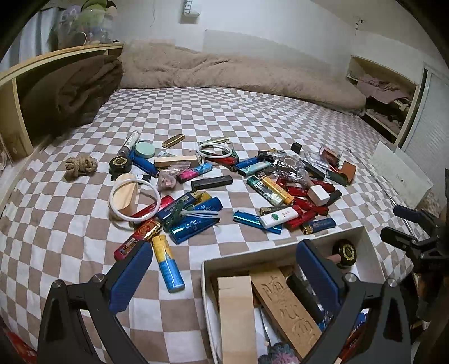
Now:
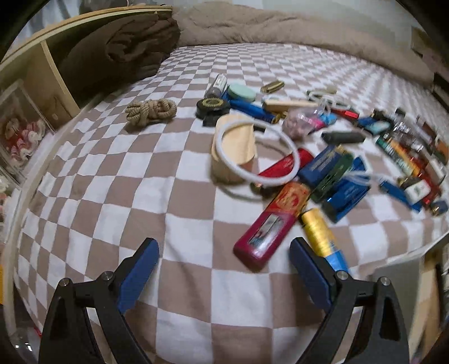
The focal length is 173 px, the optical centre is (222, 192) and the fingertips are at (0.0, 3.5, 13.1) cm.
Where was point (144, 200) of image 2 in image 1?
[74, 228]
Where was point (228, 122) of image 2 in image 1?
[121, 180]
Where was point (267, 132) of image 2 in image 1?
[146, 186]
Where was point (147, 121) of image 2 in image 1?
[78, 173]
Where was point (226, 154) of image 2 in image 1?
[113, 203]
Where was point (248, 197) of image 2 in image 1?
[126, 228]
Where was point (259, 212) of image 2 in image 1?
[129, 237]
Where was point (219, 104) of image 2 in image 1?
[123, 162]
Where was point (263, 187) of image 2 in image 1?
[134, 223]
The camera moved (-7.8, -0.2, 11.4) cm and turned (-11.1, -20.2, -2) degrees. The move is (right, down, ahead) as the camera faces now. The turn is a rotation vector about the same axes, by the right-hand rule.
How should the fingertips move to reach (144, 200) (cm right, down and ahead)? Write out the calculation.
In image 1: (74, 228)
Lens distortion: too large to triangulate
Estimated depth ≈ 14.8 cm
Right of the camera ≈ -7.2 cm
Down from the camera ≈ 0.7 cm
From the fingertips = (right, down, depth) - fingertips = (-7.2, 0.7, 14.8) - (0.0, 3.5, 13.1) = (-7.2, -2.8, 1.7) cm
Would the fingertips close on that exact spot? no
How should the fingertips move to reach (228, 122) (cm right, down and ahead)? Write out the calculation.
In image 1: (121, 180)
Lens distortion: too large to triangulate
Estimated depth ≈ 16.7 cm
Right of the camera ≈ 0.6 cm
Down from the camera ≈ -7.2 cm
From the fingertips = (right, down, depth) - fingertips = (0.6, -7.2, 16.7) - (0.0, 3.5, 13.1) = (0.6, -10.7, 3.6) cm
Would the fingertips close on that exact spot? no
